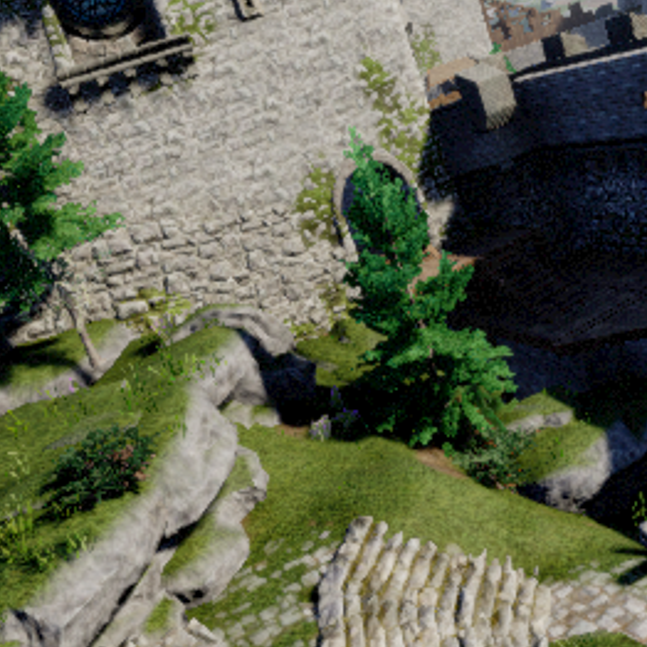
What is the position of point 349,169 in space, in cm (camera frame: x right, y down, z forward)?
(96, -549, 2712)

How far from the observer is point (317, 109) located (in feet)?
86.9

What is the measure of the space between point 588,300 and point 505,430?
26.3ft

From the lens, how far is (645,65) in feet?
73.7

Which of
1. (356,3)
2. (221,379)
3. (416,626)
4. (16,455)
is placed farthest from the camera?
(356,3)

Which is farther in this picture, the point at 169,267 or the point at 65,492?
the point at 169,267

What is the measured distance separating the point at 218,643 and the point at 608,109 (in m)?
19.5

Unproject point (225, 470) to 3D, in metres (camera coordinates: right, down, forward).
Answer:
(-1.95, 2.93, 16.90)

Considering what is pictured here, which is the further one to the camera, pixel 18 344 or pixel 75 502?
pixel 18 344

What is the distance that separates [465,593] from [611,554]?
11.5 feet

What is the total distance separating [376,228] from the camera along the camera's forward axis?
1964 cm

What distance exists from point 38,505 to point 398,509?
6.93 m

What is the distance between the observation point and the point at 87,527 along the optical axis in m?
14.3

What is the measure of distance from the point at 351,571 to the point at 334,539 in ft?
3.61

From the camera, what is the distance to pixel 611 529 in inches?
709

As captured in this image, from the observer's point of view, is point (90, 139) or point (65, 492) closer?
point (65, 492)

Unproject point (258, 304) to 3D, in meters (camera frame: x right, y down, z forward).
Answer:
(-2.06, -0.74, 26.02)

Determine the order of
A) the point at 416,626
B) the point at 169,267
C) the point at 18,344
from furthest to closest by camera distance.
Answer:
the point at 169,267 > the point at 18,344 > the point at 416,626

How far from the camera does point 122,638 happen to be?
47.4 ft

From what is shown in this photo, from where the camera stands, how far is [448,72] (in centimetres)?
6345

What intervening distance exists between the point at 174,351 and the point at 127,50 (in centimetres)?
943

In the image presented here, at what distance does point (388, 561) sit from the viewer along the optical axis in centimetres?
1542

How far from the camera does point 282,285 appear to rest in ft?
86.5
